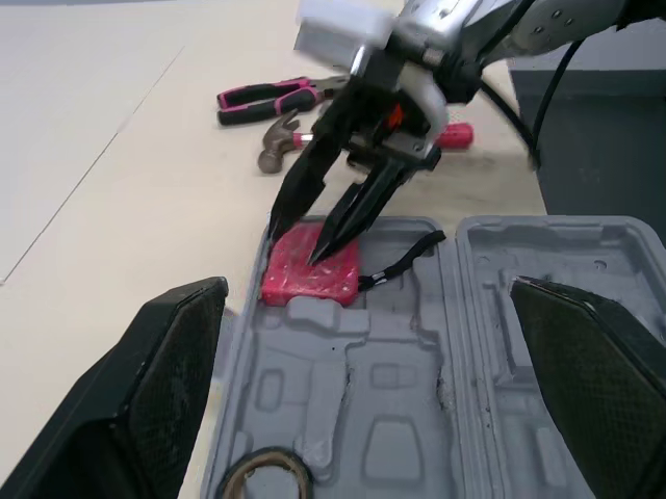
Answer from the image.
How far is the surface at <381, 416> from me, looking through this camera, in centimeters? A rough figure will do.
Somewhere near 21 cm.
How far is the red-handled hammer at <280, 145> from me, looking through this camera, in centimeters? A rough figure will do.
Somewhere near 35 cm.
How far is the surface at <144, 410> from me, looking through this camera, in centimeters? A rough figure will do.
Somewhere near 6 cm.
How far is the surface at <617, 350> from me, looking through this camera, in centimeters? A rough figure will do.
Somewhere near 6 cm.
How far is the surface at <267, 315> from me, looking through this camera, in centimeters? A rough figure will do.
Somewhere near 25 cm.
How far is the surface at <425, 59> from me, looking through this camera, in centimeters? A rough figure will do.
Somewhere near 17 cm.
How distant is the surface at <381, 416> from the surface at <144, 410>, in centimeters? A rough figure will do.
I get 17 cm.
